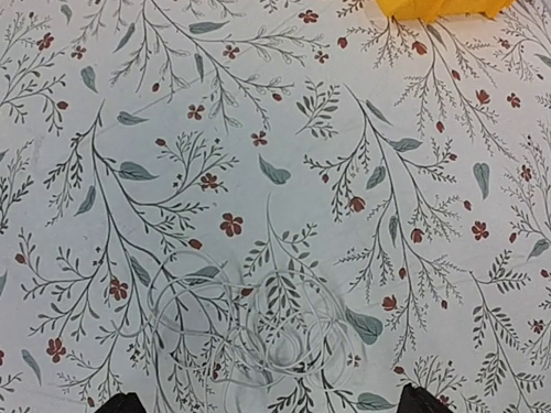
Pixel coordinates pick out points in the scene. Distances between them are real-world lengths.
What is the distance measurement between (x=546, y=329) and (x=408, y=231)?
0.169 metres

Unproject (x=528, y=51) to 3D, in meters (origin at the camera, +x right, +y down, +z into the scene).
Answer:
(0.277, -0.172, 0.324)

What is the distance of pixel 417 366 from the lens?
0.254 m

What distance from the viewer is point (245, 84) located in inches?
11.41

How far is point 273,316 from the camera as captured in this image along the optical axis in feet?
0.839

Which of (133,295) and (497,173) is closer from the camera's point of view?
(133,295)

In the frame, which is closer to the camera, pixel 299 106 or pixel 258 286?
pixel 258 286

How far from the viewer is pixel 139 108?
28.0cm

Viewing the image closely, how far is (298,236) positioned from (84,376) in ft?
0.635

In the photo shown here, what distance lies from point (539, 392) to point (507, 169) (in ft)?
0.679

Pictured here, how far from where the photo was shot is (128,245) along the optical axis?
259 mm

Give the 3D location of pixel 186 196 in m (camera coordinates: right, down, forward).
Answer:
(-0.065, -0.007, 0.269)

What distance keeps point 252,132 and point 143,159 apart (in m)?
0.086

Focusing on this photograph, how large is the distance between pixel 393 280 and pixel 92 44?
0.324m

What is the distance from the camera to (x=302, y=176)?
27.7 cm

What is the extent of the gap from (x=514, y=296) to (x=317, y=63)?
25.8cm

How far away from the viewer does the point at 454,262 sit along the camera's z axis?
0.892ft

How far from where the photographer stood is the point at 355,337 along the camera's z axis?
0.840 ft

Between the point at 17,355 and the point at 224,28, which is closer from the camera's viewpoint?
the point at 17,355

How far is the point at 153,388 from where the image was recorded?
0.239m

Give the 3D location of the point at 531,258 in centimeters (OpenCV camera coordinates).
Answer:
(22.7, 4.3, 27.7)
